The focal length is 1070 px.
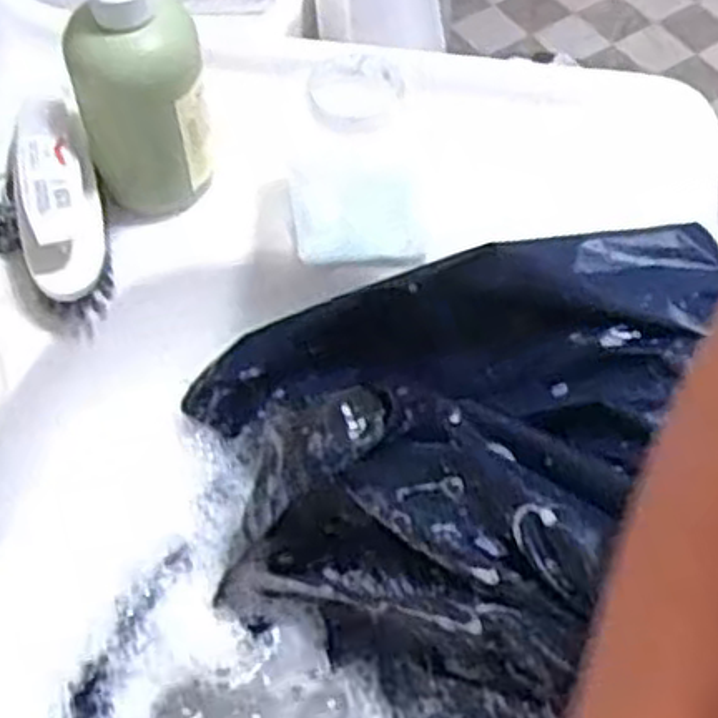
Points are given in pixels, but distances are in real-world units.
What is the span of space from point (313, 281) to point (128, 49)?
0.543ft

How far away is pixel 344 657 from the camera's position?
576 millimetres

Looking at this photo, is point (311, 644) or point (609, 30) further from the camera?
point (609, 30)

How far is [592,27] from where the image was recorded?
1.939 m

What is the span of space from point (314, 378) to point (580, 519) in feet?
0.661

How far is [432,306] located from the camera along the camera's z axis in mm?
580

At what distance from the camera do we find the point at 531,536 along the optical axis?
1.506ft

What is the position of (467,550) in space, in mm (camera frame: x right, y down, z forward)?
(48, 84, 485)

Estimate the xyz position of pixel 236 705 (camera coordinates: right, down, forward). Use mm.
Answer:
(-62, 174, 566)

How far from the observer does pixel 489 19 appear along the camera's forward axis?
6.409 feet

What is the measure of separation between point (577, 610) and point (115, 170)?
0.352 metres

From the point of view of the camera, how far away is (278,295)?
0.620 m

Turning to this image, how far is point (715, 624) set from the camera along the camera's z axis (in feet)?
1.097

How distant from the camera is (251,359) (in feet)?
2.018

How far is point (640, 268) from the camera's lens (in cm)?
54.1

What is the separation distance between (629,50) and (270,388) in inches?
59.41

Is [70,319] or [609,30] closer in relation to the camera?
[70,319]

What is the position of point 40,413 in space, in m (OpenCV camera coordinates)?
(-0.177, 0.029, 0.607)

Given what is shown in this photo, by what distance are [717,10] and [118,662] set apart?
5.986 ft

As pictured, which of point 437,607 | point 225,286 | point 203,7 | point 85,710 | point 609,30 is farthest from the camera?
point 609,30

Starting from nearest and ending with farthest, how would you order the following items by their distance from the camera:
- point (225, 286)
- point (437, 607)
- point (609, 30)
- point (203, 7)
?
1. point (437, 607)
2. point (225, 286)
3. point (203, 7)
4. point (609, 30)

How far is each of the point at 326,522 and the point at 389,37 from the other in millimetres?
648
